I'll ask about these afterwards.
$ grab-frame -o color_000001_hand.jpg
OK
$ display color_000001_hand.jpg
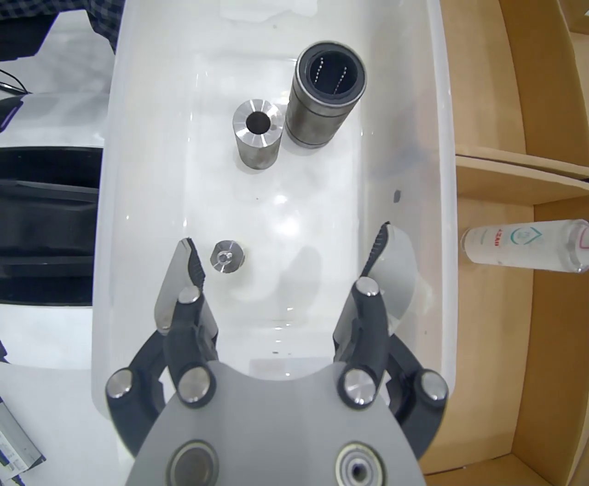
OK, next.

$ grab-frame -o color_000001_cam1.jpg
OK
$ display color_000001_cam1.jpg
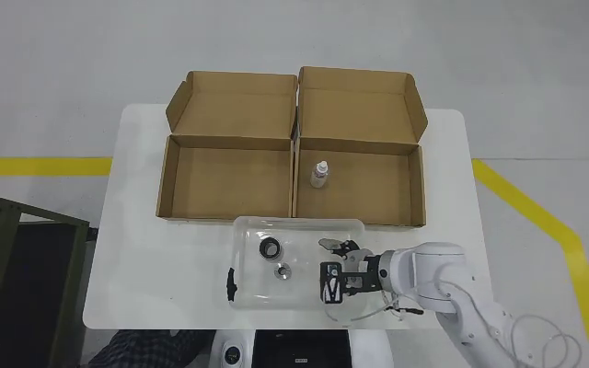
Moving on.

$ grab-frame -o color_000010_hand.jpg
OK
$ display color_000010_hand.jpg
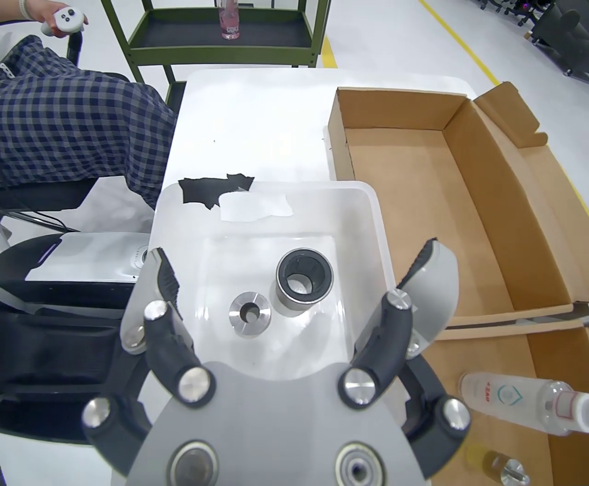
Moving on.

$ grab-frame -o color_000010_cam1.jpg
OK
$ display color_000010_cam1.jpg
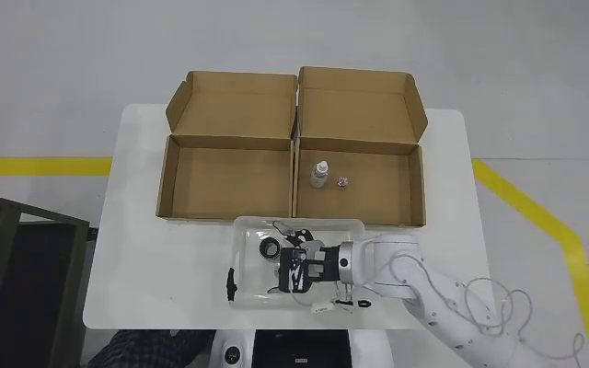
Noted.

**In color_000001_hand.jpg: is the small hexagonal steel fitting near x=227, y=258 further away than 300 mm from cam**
no

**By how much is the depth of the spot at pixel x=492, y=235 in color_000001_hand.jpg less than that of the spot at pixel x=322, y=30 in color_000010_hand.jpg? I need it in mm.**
472 mm

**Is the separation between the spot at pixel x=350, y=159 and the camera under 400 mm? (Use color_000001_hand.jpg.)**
yes

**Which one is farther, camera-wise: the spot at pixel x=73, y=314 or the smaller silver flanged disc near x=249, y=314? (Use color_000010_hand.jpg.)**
the spot at pixel x=73, y=314

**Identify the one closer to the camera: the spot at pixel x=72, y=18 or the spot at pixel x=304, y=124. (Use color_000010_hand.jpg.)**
the spot at pixel x=304, y=124

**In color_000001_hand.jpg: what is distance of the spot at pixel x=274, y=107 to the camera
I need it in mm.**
165 mm

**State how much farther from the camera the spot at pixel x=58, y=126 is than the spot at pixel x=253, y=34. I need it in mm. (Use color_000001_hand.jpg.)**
213 mm

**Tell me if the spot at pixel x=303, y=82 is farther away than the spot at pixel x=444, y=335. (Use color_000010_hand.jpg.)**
yes

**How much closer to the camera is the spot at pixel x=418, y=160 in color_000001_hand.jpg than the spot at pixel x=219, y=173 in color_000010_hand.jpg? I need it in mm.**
185 mm

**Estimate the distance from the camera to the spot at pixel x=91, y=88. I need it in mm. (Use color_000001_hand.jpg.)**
739 mm

